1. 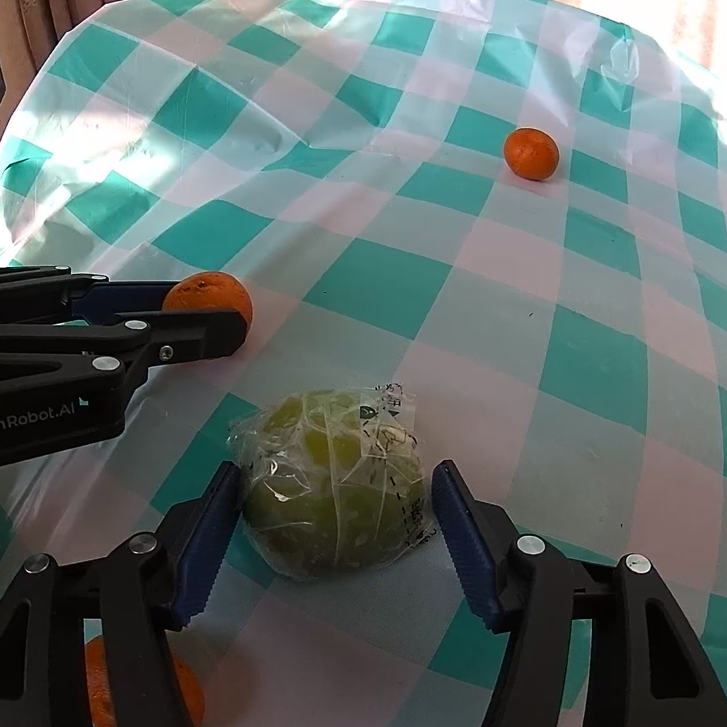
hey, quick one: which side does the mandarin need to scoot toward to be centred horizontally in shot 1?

left

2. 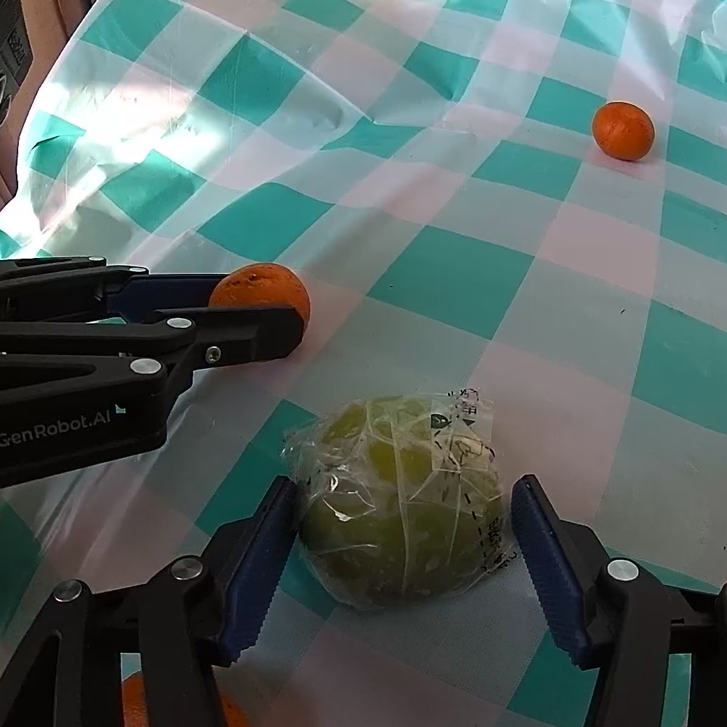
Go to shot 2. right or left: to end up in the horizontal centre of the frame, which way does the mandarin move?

left

